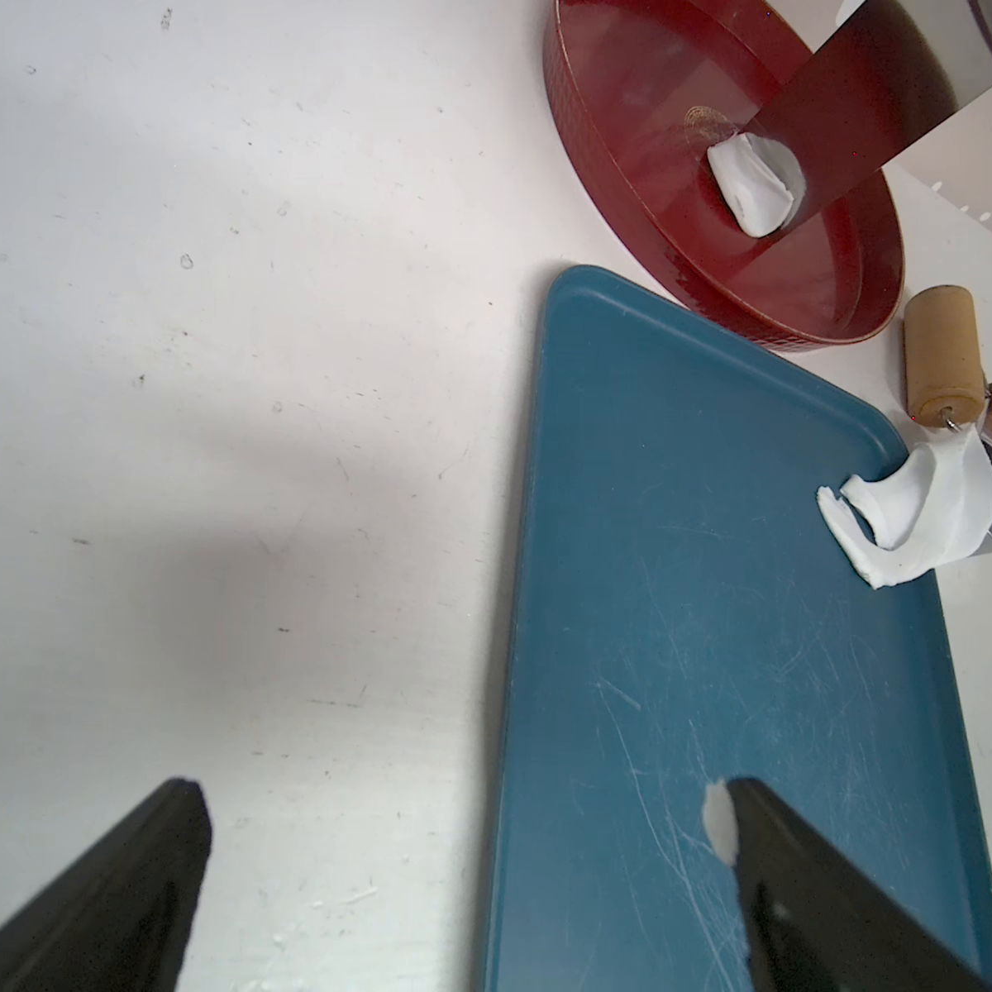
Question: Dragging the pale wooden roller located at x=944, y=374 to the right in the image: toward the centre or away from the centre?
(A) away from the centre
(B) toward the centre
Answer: A

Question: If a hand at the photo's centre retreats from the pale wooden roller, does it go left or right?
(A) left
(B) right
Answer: A

